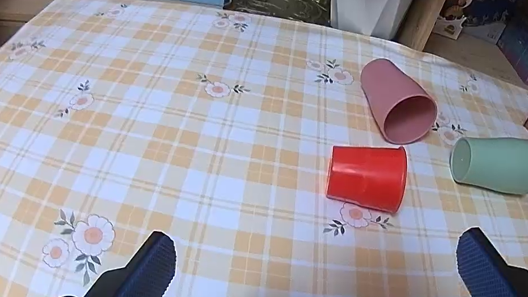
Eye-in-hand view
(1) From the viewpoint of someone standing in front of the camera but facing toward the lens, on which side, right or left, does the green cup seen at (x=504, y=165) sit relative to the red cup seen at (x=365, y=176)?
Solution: left
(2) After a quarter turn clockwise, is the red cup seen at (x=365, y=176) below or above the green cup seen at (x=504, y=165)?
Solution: above
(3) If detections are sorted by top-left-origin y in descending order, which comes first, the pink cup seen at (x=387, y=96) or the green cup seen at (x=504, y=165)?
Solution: the green cup
